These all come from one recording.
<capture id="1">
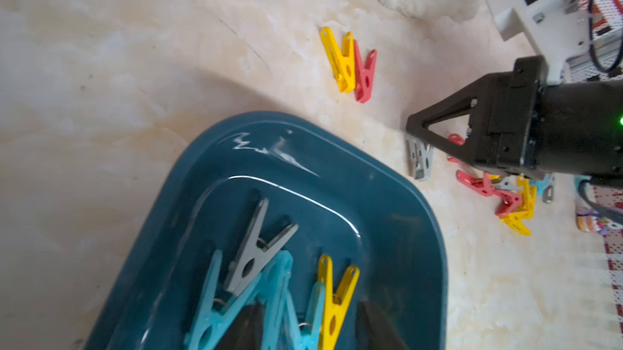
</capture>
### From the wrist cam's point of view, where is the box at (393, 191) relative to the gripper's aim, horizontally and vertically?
Right by 5.3 cm, then up by 0.6 cm

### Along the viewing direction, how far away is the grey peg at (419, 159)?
Roughly 25.5 cm

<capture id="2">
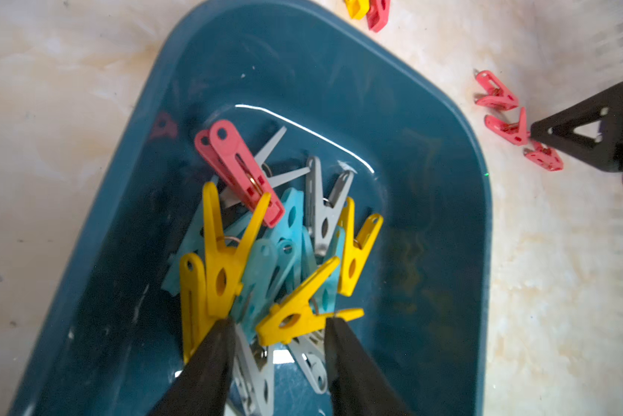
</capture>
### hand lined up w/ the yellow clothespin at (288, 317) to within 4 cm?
Yes

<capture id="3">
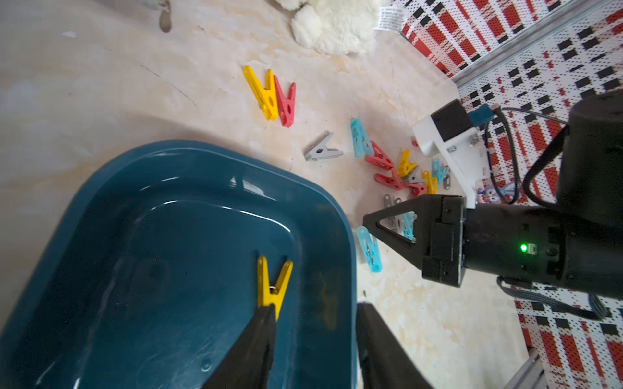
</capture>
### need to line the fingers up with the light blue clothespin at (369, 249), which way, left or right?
Right

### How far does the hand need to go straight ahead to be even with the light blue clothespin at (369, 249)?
Roughly 14.4 cm

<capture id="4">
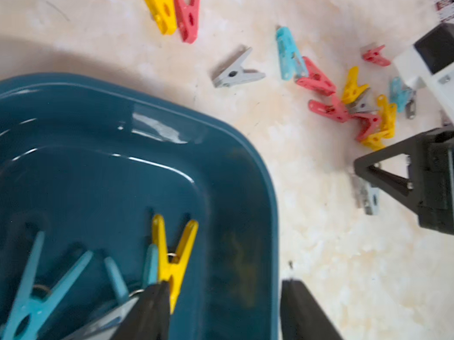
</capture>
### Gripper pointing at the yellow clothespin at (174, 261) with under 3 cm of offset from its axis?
No

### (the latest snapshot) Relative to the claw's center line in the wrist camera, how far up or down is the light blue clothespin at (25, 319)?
Down by 5.7 cm

